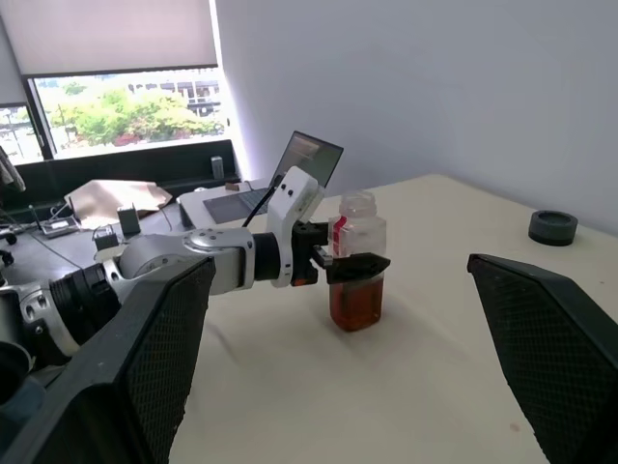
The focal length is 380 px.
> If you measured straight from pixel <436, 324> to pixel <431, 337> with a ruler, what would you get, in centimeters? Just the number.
2.5
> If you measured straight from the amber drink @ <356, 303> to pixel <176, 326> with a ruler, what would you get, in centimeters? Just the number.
36.4
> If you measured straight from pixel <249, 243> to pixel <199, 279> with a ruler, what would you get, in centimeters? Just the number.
27.4
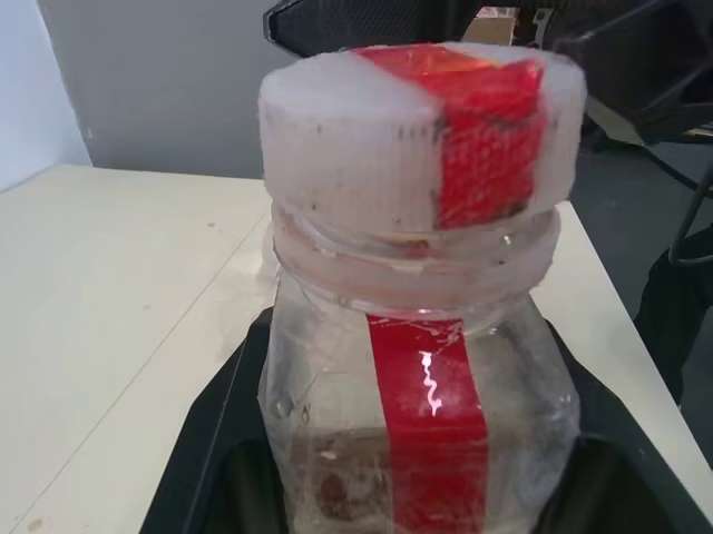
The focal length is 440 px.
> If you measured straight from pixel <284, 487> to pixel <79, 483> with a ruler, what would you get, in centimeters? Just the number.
26.8
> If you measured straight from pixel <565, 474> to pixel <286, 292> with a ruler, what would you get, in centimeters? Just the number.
4.9
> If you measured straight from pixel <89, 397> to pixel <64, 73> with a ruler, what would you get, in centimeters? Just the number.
68.1
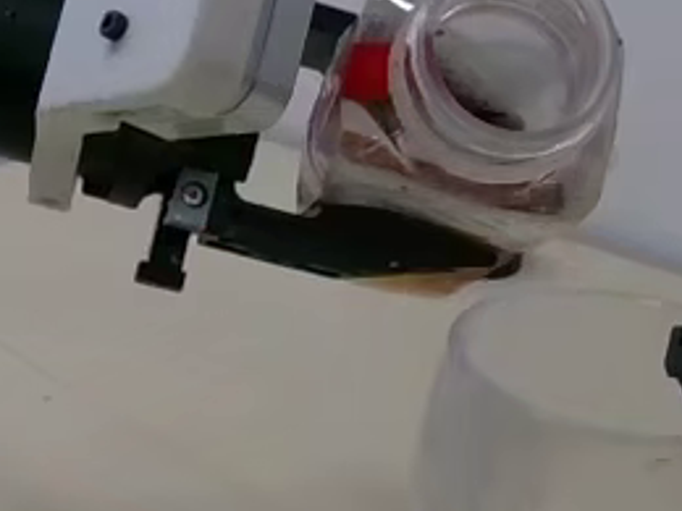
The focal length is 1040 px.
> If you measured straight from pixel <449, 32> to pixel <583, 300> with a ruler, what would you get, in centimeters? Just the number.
5.8
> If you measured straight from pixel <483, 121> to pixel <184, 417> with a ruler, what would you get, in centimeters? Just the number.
30.4
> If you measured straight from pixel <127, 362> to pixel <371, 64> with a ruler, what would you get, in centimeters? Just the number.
34.3
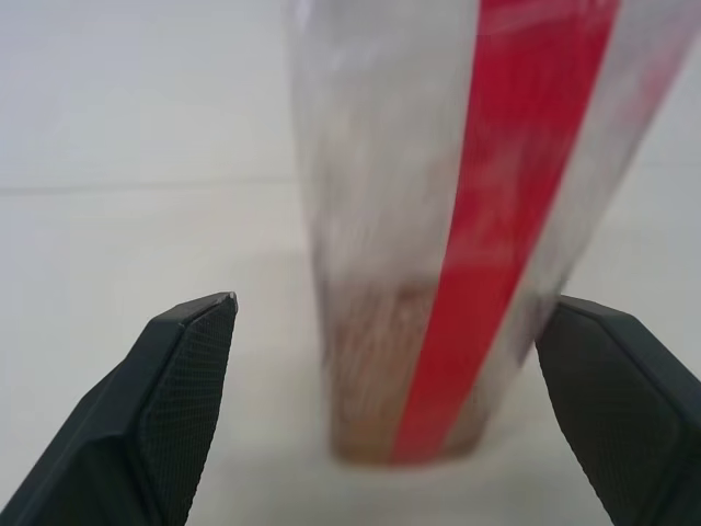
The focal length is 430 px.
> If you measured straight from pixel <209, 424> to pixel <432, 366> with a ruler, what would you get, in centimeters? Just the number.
4.3
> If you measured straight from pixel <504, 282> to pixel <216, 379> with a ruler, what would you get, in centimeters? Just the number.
5.9
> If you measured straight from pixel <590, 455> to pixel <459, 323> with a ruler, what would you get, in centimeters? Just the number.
3.3
